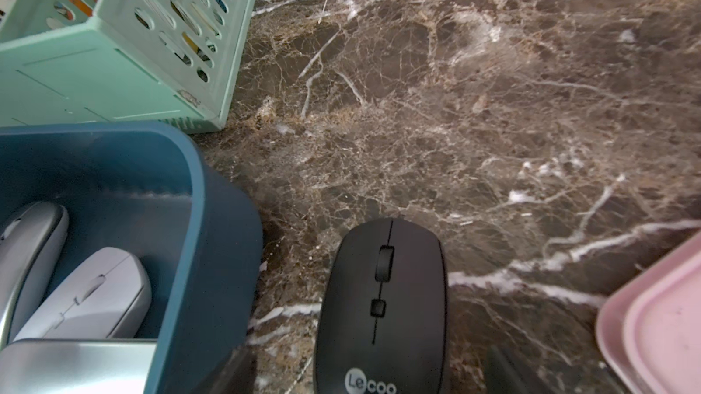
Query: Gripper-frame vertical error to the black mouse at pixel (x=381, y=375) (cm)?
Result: down: 2.1
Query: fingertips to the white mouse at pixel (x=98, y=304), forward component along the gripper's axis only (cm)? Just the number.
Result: 6.0
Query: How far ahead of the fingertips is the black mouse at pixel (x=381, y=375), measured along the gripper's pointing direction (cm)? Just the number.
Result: 1.1
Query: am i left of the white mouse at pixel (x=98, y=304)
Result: Nope.
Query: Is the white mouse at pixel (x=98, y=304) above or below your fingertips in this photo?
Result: Above.
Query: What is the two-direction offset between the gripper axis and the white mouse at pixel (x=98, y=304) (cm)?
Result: left: 15.3 / down: 3.8
